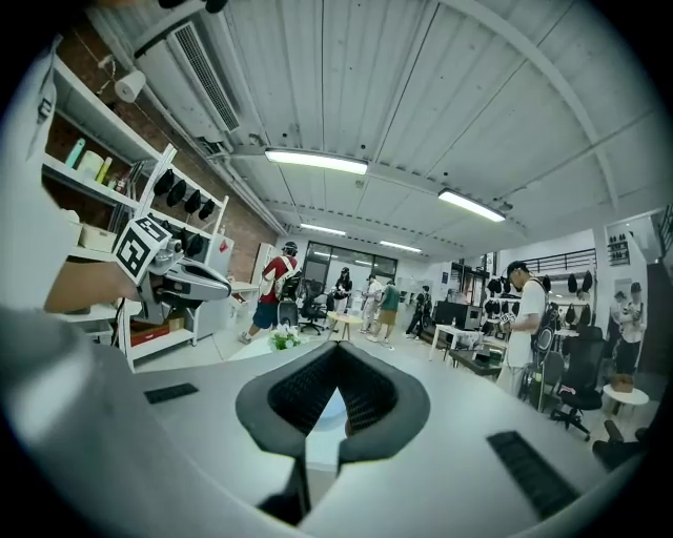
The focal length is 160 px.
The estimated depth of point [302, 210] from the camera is 3.93 m.
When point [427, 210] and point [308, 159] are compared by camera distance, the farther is point [427, 210].
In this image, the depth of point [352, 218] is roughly 3.93 m.
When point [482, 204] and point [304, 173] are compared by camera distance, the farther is point [304, 173].
